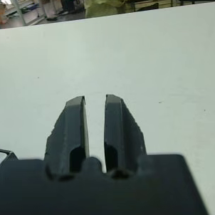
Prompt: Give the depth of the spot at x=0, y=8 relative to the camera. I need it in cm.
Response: 382.0 cm

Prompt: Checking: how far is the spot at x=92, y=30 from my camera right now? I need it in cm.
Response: 55.7 cm

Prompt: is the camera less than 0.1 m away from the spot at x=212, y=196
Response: no

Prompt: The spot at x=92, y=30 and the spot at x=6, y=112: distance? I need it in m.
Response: 0.344 m

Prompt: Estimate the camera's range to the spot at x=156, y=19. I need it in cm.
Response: 52.6 cm

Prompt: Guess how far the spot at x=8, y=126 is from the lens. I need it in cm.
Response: 27.5 cm

